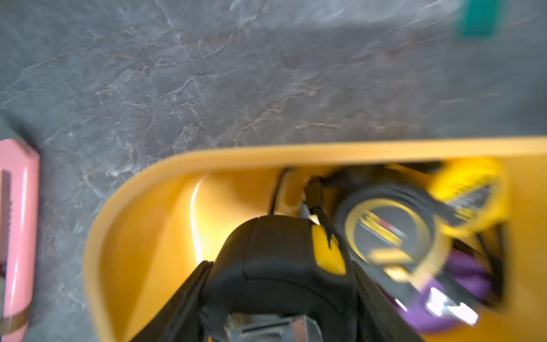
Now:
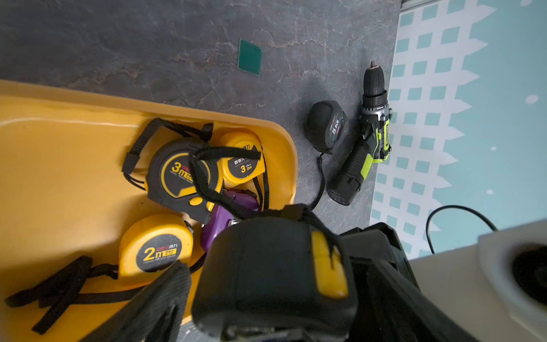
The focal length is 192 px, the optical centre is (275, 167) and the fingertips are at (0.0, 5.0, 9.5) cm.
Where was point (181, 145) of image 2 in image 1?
[376, 190]
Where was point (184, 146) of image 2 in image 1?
[380, 190]
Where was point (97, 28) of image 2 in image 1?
[278, 46]
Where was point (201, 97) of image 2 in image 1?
[392, 102]
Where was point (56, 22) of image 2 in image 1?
[245, 55]
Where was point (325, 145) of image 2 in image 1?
out of view
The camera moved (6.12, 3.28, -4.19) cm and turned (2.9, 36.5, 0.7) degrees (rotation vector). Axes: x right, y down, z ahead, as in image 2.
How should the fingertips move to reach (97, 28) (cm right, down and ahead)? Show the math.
Match in image 1: (278, 46)
Lens distortion: small
With the camera's turn undone = (278, 46) rotated by (-2.9, -36.5, -0.7) degrees = (138, 35)
Parallax in x = 138 − 97 = 41 px
Pixels from centre = 138 − 275 = -137 px
Depth = (focal length × move right − pixels from centre × move ahead) ÷ parallax = (192 × 6.12 − (-137) × (-4.19)) ÷ 41 = (1175.04 − 574.03) ÷ 41 = 601.01 ÷ 41 = 14.7 cm
Right of the camera ≈ -13.7 cm
Down from the camera ≈ -10.0 cm
From the fingertips = (right, down, depth) − fingertips = (-13.7, -10.0, 14.7) − (0.0, 5.0, 9.5) = (-13.7, -15.0, 5.2) cm
Between the fingers? no
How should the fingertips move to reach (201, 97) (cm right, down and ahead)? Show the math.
Match in image 1: (392, 102)
Lens distortion: small
With the camera's turn undone = (392, 102) rotated by (-2.9, -36.5, -0.7) degrees = (257, 121)
Parallax in x = 257 − 201 = 56 px
Pixels from centre = 257 − 275 = -18 px
Depth = (focal length × move right − pixels from centre × move ahead) ÷ parallax = (192 × 6.12 − (-18) × (-4.19)) ÷ 56 = (1175.04 − 75.42) ÷ 56 = 1099.62 ÷ 56 = 19.6 cm
Right of the camera ≈ -7.6 cm
Down from the camera ≈ -6.7 cm
From the fingertips = (right, down, depth) − fingertips = (-7.6, -6.7, 19.6) − (0.0, 5.0, 9.5) = (-7.6, -11.7, 10.1) cm
Between the fingers? no
